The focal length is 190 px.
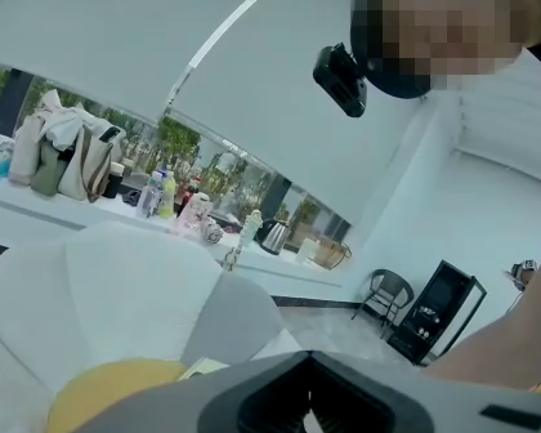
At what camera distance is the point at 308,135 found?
125.5 cm

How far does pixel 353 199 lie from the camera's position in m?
1.667

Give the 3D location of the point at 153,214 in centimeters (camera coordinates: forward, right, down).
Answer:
(90.0, -55.5, -2.6)

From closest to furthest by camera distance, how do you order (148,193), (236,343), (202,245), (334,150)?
(236,343) < (148,193) < (202,245) < (334,150)

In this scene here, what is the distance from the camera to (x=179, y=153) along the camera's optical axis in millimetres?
1129

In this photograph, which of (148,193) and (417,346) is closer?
(148,193)

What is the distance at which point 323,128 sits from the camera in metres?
1.286

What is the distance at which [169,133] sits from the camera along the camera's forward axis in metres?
1.063

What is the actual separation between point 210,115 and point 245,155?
365mm

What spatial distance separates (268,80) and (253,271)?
3.634 ft

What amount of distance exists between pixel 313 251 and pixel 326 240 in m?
0.227

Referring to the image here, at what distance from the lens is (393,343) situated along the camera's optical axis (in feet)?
5.173

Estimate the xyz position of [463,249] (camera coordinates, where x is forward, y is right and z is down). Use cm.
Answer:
(172.3, 242.9, 29.9)

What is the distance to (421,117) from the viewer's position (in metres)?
1.653

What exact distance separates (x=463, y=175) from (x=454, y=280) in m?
1.584

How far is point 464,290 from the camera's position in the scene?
1.283 meters

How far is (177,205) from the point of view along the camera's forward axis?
1.055 m

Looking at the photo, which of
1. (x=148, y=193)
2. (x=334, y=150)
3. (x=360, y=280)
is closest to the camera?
(x=148, y=193)

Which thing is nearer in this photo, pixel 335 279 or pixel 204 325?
pixel 204 325

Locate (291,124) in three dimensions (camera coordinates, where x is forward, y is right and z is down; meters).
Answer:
(1.177, 0.115, -0.569)

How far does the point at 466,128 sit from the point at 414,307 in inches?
104.97

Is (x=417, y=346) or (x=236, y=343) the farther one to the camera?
(x=417, y=346)

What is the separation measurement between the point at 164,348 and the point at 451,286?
241.6 cm
